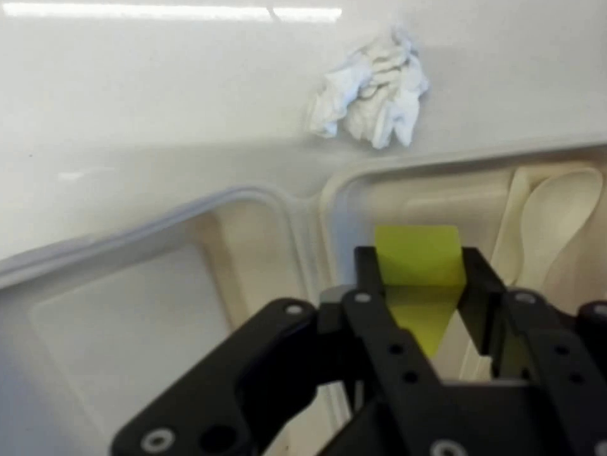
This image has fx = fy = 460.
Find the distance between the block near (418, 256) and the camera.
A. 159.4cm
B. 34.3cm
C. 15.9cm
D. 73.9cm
C. 15.9cm

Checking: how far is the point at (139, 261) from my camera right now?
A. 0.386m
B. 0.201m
B. 0.201m

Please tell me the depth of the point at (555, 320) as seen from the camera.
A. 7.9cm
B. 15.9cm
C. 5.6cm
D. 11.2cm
D. 11.2cm

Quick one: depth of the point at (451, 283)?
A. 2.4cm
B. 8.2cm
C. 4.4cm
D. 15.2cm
D. 15.2cm

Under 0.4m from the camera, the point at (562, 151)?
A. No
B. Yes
B. Yes

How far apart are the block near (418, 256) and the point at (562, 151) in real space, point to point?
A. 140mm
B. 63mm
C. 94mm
C. 94mm

